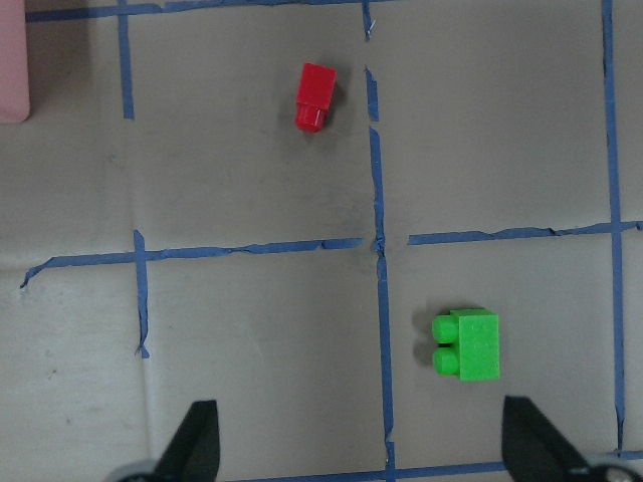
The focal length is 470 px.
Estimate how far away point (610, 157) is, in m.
0.466
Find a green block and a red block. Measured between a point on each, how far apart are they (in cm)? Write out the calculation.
Green block: at (467, 344), depth ≈ 43.9 cm
Red block: at (314, 97), depth ≈ 42.5 cm
Gap in the image plane ≈ 26.9 cm
Depth gap = 43.9 − 42.5 = 1.4 cm
Distance = √(gap in the image plane² + depth gap²) = √(26.9² + 1.4²) = 26.9 cm
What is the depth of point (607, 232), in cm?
47.0
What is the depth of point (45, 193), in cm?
45.8
